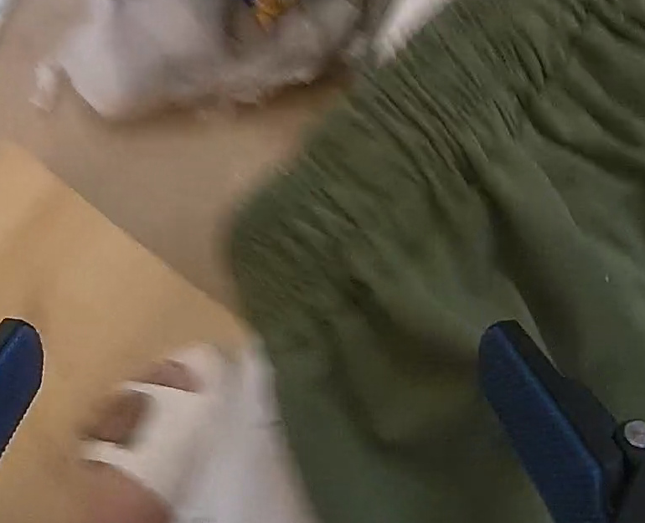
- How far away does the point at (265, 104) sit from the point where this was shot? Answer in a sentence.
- From the viewpoint of this photo, the point at (265, 104) is 25.8 in away.
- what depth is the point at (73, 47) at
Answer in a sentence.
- The camera is separated from the point at (73, 47) by 23.7 in.
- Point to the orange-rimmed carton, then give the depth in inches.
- This photo doesn't show any orange-rimmed carton.
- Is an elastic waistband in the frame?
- yep
